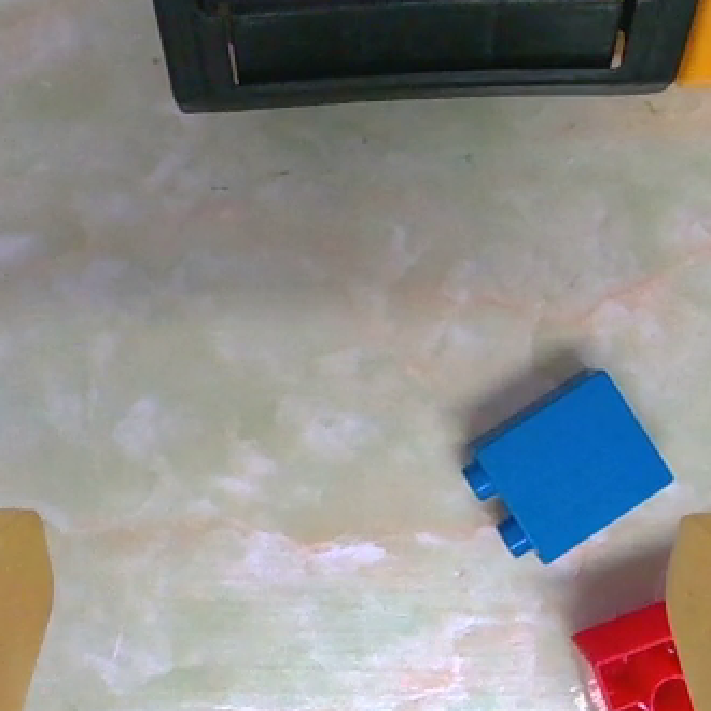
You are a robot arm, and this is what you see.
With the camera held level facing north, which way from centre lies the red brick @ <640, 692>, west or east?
East.

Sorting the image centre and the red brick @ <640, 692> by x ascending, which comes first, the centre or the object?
The centre.

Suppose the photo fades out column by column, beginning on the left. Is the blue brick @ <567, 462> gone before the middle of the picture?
No.

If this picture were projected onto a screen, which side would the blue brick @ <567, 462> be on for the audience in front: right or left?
Right.

